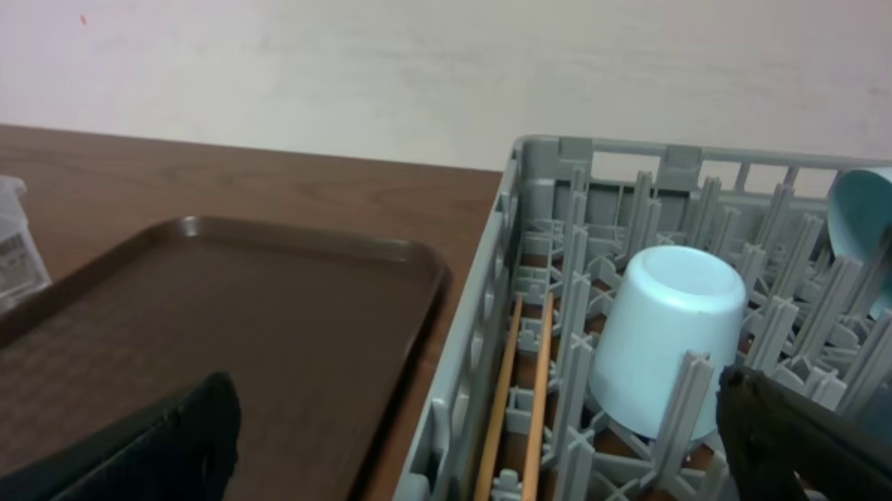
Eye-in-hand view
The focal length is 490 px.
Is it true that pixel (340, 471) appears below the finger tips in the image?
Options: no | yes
yes
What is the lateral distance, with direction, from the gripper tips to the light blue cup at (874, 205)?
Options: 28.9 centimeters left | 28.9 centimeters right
28.9 centimeters right
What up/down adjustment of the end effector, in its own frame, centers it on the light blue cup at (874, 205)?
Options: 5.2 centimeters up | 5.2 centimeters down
5.2 centimeters down
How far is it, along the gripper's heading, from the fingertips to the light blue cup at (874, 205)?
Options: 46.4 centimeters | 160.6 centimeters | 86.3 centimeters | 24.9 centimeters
24.9 centimeters
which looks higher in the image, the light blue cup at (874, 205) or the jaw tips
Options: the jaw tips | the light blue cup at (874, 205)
the light blue cup at (874, 205)
